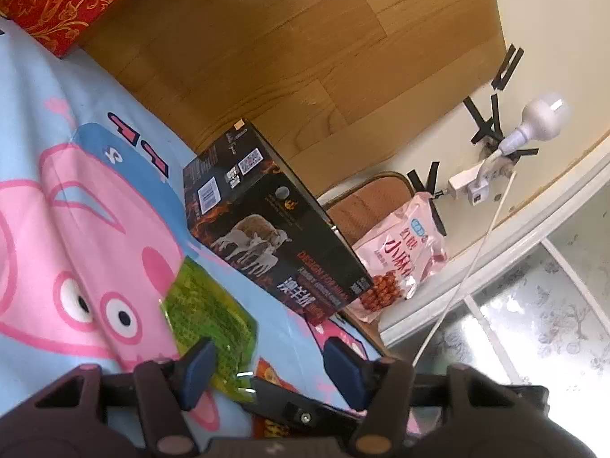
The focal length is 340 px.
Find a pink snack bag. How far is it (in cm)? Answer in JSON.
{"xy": [401, 251], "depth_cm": 52.0}
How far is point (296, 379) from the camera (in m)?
0.25
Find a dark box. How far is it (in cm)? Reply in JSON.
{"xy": [249, 208], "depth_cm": 24.1}
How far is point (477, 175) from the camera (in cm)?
48.9
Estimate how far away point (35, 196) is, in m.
0.12
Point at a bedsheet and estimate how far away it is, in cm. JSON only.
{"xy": [46, 222], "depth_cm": 11.7}
